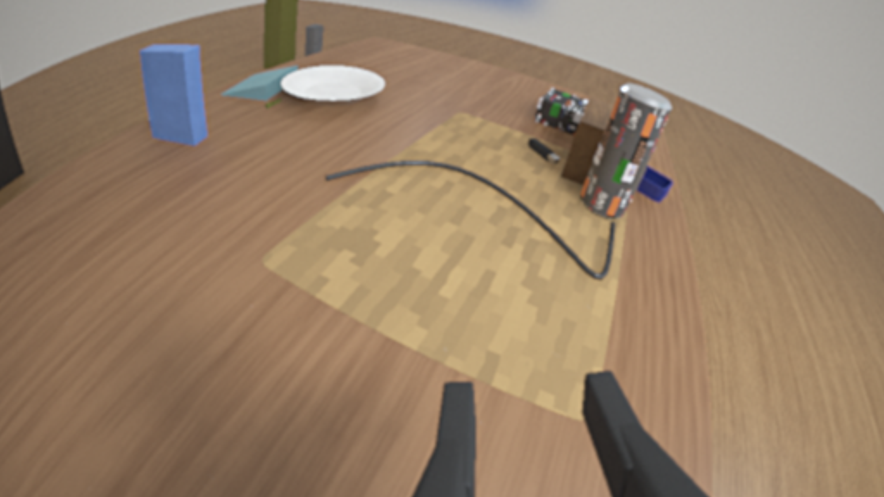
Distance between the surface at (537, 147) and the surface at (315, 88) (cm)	32.9
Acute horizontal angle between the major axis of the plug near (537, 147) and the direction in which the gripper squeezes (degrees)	59
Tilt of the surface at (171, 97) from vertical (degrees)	0
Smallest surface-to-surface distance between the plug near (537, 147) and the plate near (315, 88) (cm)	21.2
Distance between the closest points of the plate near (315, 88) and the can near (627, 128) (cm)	29.5
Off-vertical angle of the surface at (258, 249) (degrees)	90
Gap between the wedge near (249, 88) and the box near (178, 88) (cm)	11.9
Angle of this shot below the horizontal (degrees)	41
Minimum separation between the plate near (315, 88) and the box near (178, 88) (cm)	12.4
